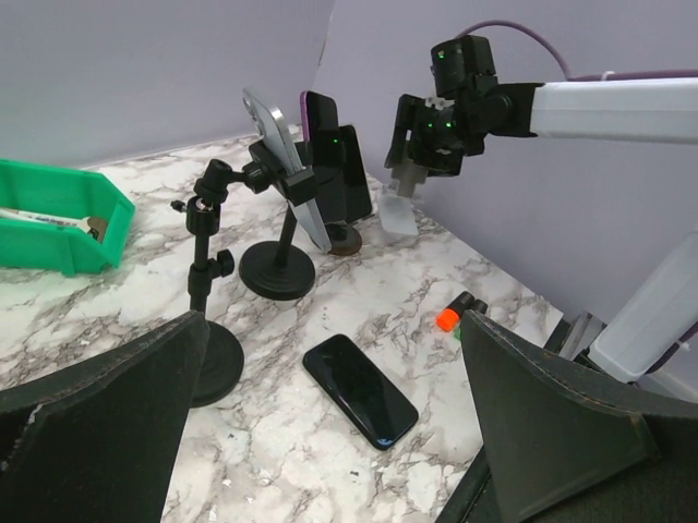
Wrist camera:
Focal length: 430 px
viewer distance to point 400,422 ... 19.8 inches
sensor-to-point 474,45 distance ... 19.8 inches
Distance (point 505,375, point 493,366) ... 0.4 inches
point 32,428-to-point 505,375 depth gap ... 1.5 inches
point 493,366 camera distance ... 4.6 inches
point 218,116 depth estimate ... 32.8 inches
dist point 32,428 to point 474,45 ... 22.0 inches
point 507,123 ↔ point 400,422 distance ... 14.4 inches
